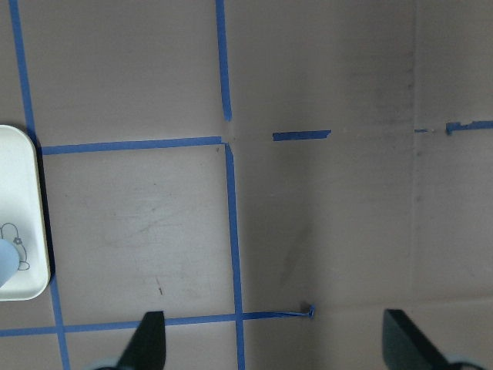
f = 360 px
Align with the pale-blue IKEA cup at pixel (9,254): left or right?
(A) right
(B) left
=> (B) left
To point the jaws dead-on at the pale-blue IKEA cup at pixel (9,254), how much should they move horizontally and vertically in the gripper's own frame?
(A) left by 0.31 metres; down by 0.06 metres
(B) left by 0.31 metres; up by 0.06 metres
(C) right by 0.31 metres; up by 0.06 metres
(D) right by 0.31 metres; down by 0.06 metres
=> (A) left by 0.31 metres; down by 0.06 metres
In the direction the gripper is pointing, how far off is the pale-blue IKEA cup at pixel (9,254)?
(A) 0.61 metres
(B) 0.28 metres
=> (B) 0.28 metres
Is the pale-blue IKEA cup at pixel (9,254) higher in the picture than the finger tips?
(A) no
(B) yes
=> (B) yes
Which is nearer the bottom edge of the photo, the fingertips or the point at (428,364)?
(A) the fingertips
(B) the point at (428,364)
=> (B) the point at (428,364)
